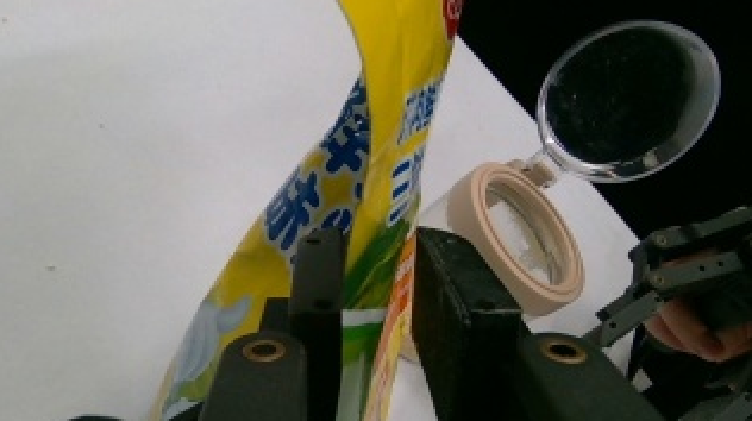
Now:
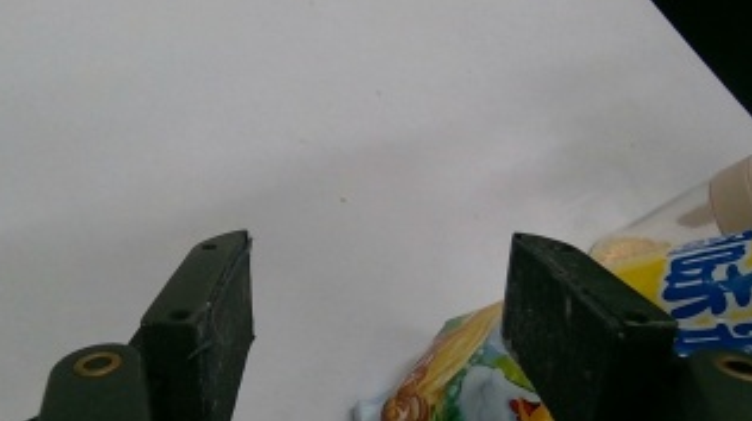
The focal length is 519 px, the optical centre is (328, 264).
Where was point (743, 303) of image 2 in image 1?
moved
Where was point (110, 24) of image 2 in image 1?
out of view
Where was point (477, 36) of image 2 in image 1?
[227, 43]
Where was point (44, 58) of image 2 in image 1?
out of view
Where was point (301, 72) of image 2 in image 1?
out of view
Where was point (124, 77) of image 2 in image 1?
out of view
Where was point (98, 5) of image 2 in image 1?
out of view
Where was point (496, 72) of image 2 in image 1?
[251, 82]
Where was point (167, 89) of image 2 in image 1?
out of view
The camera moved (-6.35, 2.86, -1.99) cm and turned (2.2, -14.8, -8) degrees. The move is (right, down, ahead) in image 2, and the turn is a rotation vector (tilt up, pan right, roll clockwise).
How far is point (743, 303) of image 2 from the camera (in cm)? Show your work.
Same point in image 1: it moved, so can't triangulate
Estimated depth ≈ 12.1 cm
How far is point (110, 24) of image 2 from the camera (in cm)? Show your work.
Same point in image 1: out of view, so can't triangulate
Estimated depth ≈ 23.8 cm
